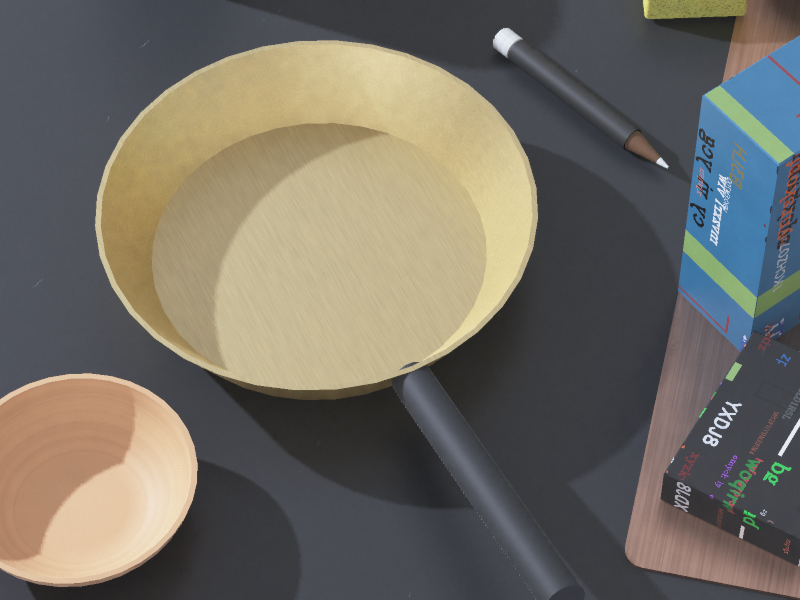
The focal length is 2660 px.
In this image, the depth of point (786,311) is roughly 142 cm.
The distance separating the pan at (331,241) and the bowl at (89,479) is roughly 20 cm.
The photo places the pan at (331,241) at a depth of 148 cm.
In this image, the depth of point (307,27) is roughly 158 cm.
The bowl at (89,479) is at a depth of 139 cm.
The camera sees point (561,72) at a depth of 154 cm.
